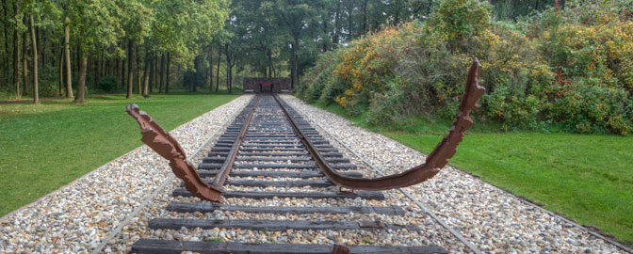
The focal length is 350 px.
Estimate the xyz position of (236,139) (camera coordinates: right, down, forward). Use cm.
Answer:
(-178, 28, 784)

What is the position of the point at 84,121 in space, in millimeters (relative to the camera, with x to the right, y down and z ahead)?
(-8489, -189, 12852)

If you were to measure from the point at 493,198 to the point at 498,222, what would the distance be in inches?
37.1

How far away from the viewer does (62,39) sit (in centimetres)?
3403

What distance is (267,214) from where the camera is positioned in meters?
3.83

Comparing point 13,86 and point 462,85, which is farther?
point 13,86

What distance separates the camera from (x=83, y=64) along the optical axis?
68.2 ft

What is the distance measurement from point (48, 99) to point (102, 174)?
82.6ft

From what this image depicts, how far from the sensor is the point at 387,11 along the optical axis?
45.6 m

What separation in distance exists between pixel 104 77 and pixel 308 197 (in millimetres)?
39562

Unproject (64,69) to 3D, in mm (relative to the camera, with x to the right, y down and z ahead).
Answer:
(-24752, -5691, 34531)

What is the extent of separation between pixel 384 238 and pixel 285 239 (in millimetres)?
935

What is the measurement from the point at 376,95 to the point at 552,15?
8.06 metres

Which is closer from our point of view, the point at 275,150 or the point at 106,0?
the point at 275,150

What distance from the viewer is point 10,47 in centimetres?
3088

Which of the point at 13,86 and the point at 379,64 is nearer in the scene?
the point at 379,64

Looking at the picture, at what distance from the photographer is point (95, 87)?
36.7 meters

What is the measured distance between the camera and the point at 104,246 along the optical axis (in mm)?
3068

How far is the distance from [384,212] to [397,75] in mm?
10042

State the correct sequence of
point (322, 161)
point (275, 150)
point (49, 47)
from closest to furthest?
point (322, 161) → point (275, 150) → point (49, 47)

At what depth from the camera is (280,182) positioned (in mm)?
4852

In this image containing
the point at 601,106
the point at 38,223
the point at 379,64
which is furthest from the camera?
the point at 379,64

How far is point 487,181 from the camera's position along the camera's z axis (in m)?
5.74
